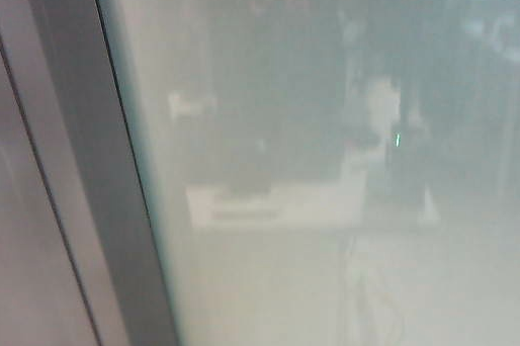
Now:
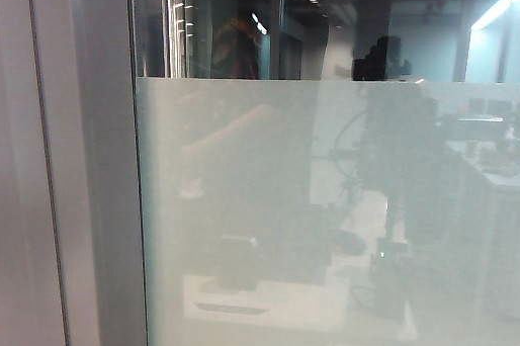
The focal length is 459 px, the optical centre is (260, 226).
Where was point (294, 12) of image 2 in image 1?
out of view
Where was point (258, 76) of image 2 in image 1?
out of view
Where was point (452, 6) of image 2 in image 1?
out of view
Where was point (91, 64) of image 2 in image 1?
out of view
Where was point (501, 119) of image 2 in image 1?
out of view
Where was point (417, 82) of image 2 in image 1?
out of view
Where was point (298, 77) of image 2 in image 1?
out of view
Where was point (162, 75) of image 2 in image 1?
out of view
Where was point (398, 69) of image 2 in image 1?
out of view
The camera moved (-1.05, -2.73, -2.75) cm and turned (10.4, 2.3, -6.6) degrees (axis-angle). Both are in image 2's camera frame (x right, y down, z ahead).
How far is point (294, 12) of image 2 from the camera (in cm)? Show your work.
In image 1: out of view, so can't triangulate
Depth by eye: about 30.4 cm
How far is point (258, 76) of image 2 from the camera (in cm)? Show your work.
In image 1: out of view, so can't triangulate
Depth by eye: about 31.8 cm
